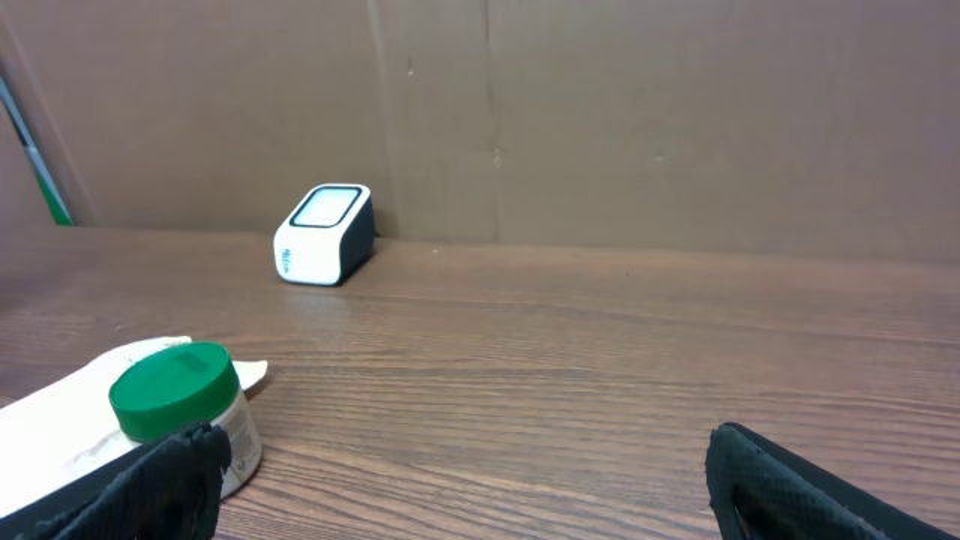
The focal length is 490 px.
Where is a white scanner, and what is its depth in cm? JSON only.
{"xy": [324, 234], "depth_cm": 55.6}
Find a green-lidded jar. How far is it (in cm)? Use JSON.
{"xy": [177, 398], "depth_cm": 27.2}
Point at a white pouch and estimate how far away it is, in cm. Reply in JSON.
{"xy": [59, 428], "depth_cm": 33.0}
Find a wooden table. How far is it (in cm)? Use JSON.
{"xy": [602, 360], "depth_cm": 41.2}
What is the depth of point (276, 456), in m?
0.338
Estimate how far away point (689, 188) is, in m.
0.564
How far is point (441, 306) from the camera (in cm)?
51.2
